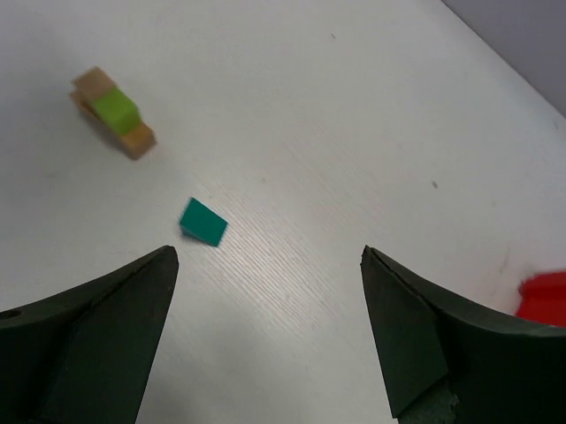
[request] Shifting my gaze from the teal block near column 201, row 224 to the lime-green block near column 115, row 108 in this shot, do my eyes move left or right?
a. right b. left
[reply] b. left
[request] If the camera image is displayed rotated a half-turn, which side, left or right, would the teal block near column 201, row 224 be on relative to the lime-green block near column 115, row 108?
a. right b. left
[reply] b. left
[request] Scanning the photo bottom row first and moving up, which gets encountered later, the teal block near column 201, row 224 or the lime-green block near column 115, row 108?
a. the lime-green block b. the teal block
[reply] a. the lime-green block
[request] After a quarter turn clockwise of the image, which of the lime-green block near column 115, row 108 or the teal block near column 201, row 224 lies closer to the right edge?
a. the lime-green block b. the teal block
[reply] a. the lime-green block
